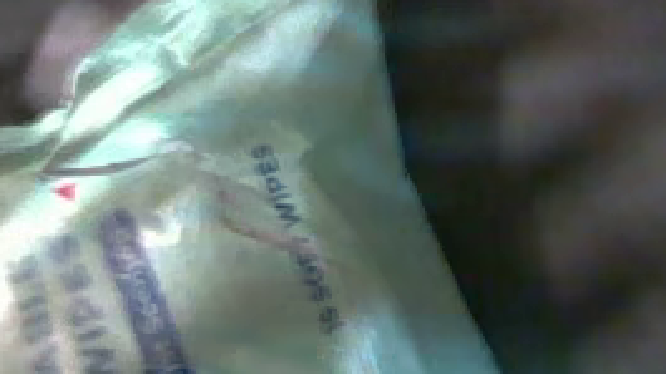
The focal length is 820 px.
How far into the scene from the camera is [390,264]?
0.303 feet

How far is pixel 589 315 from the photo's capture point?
113mm

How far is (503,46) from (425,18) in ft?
0.037

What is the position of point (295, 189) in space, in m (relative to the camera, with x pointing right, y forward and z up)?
(-0.004, 0.086, 0.000)

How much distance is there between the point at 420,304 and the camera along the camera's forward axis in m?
0.095

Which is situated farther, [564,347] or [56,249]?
[564,347]

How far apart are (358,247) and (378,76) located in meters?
0.024

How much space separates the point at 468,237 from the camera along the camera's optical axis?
0.380 ft

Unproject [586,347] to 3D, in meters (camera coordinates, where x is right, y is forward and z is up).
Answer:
(0.035, 0.114, -0.022)

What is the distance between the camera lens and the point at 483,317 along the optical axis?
0.116m

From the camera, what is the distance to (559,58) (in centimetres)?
11.1

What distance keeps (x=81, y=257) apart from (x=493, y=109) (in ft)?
0.196

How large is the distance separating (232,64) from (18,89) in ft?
0.163

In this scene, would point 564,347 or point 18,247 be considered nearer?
point 18,247

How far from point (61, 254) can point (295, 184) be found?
26 mm

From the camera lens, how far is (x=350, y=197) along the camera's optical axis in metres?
0.092

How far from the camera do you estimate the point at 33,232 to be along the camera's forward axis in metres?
0.087

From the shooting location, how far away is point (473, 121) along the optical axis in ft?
0.377

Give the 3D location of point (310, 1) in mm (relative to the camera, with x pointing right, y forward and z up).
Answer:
(-3, 95, 21)

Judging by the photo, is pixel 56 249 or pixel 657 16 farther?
pixel 657 16
